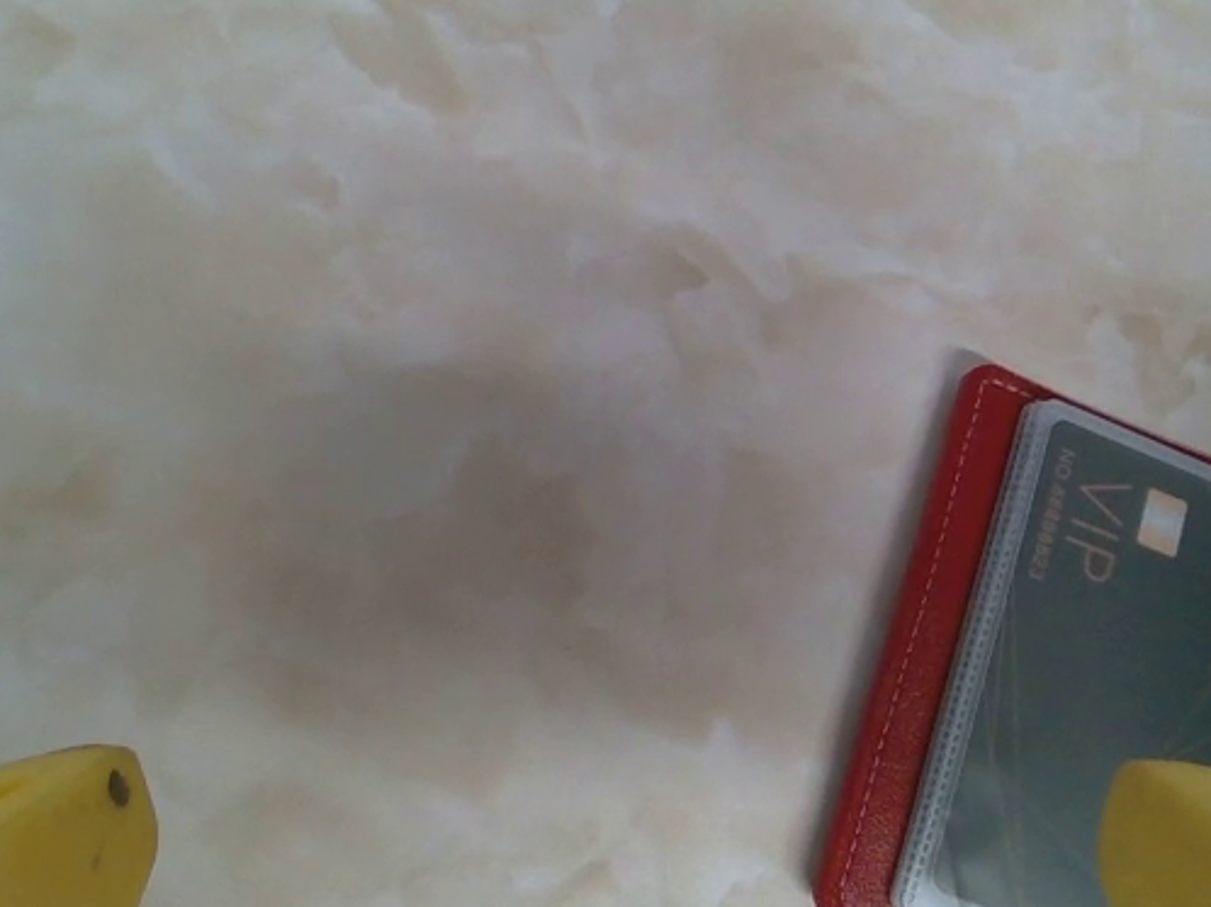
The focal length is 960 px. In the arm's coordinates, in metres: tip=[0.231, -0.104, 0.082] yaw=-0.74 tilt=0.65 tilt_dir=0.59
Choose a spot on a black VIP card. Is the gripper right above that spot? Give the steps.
Black VIP card: at (1151, 560)
Spot straight below the gripper: (548, 724)
Offset right in the picture: about 0.108 m
Offset up in the picture: about 0.030 m
Picture right, in the arm's axes = (cos(yaw), sin(yaw)) = (cos(-0.74), sin(-0.74)) = (0.738, -0.674)
Picture up, in the arm's axes = (-sin(yaw), cos(yaw)) = (0.674, 0.738)
Move = offset right * picture right + offset up * picture up = 0.108 * (0.738, -0.674) + 0.030 * (0.674, 0.738) = (0.100, -0.051) m
Target = tip + move = (0.231, -0.104) + (0.100, -0.051) = (0.331, -0.155) m
Length of the move = sqrt(0.100^2 + (-0.051)^2) = 0.112 m
Lined up (within 0.02 m)? 0.112 >= 0.02, so no
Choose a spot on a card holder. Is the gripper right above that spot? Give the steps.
Card holder: at (966, 820)
Spot straight below the gripper: (548, 724)
Offset right in the picture: about 0.070 m
Offset up in the picture: about -0.015 m
Picture right, in the arm's axes = (cos(yaw), sin(yaw)) = (cos(-0.74), sin(-0.74)) = (0.738, -0.674)
Picture up, in the arm's axes = (-sin(yaw), cos(yaw)) = (0.674, 0.738)
Move = offset right * picture right + offset up * picture up = 0.070 * (0.738, -0.674) + (-0.015) * (0.674, 0.738) = (0.042, -0.058) m
Target = tip + move = (0.231, -0.104) + (0.042, -0.058) = (0.273, -0.162) m
Length of the move = sqrt(0.042^2 + (-0.058)^2) = 0.072 m
Lined up (within 0.02 m)? 0.072 >= 0.02, so no
